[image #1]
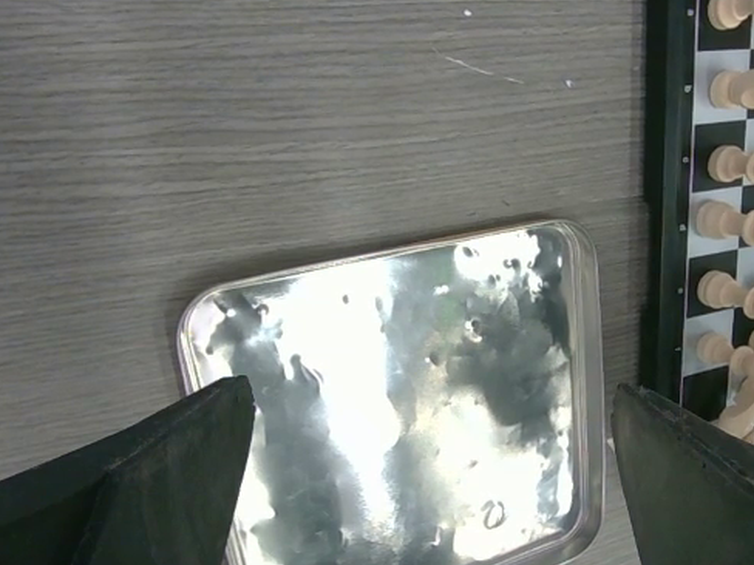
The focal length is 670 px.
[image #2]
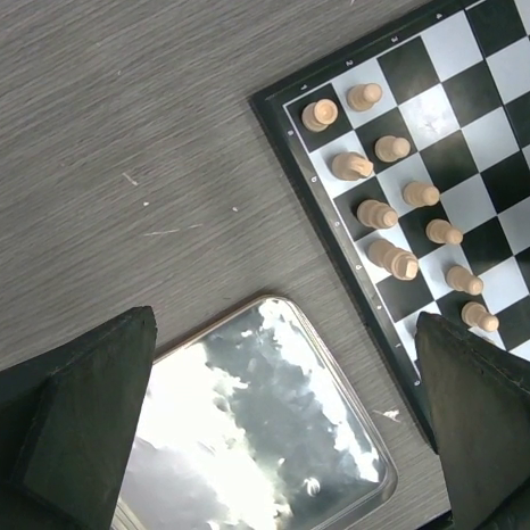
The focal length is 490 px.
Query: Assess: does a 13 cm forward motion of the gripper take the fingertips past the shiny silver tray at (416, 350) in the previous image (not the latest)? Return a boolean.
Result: True
